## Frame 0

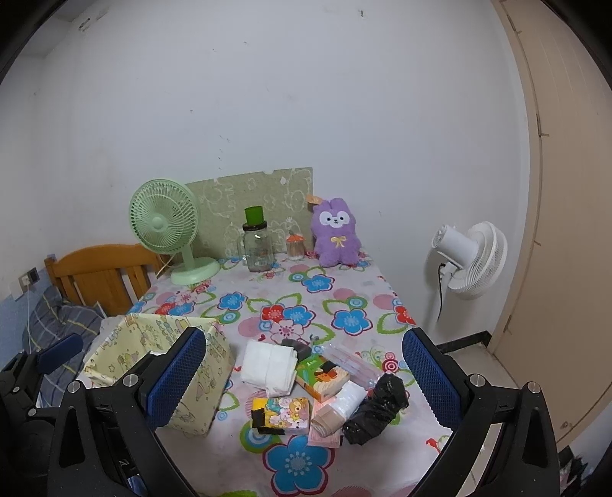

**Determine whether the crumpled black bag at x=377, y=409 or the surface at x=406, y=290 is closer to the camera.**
crumpled black bag at x=377, y=409

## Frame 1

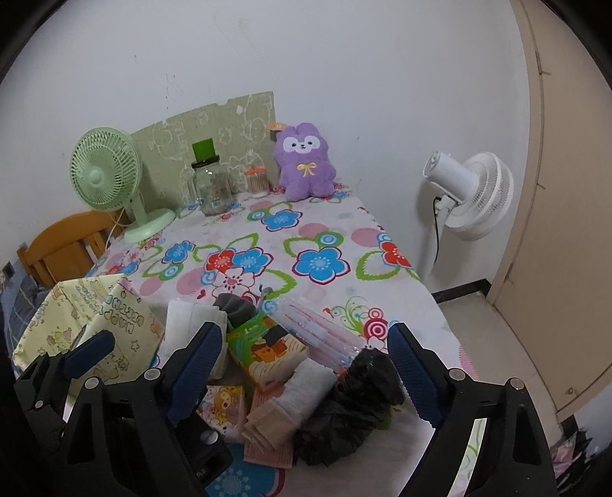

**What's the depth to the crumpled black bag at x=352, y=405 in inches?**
6.0

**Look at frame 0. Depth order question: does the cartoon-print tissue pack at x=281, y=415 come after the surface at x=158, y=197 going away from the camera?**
no

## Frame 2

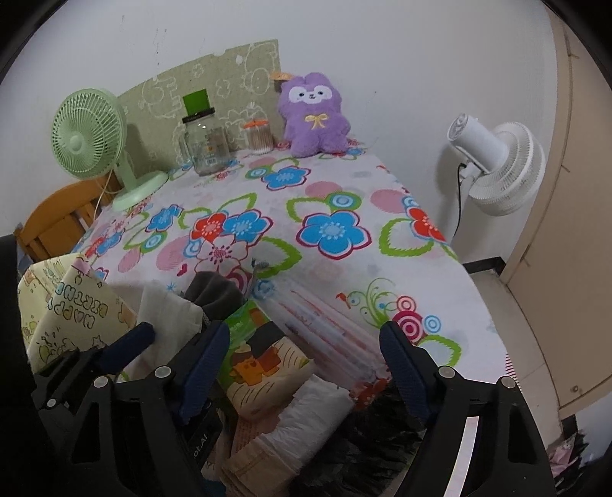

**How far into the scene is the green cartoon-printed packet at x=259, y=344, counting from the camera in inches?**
5.4

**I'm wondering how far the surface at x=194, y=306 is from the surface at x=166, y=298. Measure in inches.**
1.1

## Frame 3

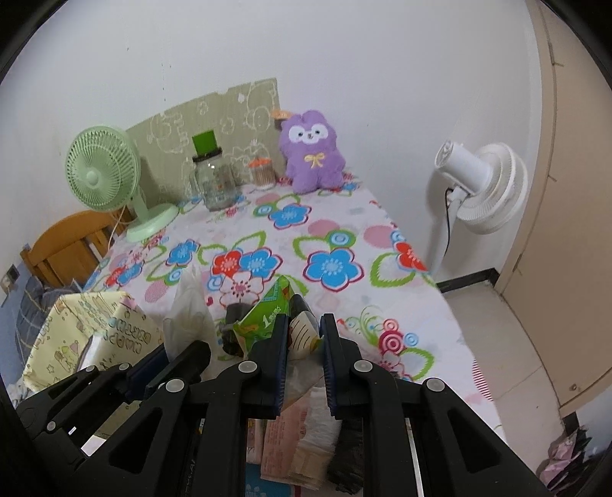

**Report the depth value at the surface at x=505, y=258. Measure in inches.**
36.7

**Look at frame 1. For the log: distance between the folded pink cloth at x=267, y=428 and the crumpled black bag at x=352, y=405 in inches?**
2.6

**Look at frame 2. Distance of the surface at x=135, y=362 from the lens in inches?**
6.5

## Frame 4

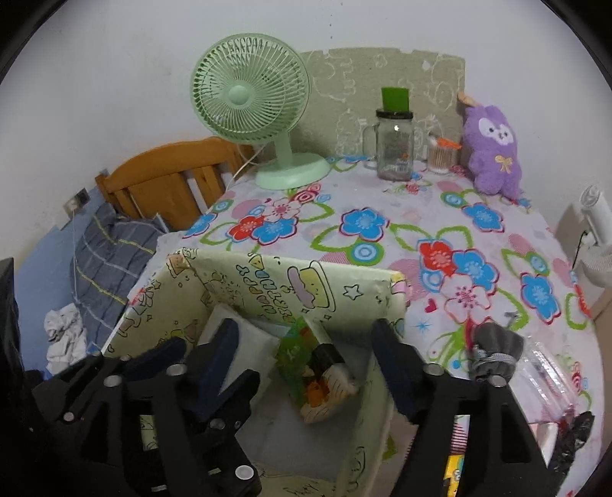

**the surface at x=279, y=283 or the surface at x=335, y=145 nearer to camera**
surface at x=279, y=283

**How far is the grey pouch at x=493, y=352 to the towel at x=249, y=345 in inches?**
8.2

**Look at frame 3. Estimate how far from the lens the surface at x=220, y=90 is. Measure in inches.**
18.1

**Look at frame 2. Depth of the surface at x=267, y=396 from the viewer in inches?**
4.5

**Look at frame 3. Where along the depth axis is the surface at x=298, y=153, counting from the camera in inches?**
19.1

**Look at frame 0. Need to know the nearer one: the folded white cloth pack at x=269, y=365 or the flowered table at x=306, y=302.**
folded white cloth pack

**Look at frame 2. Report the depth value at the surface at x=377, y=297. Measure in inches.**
7.5

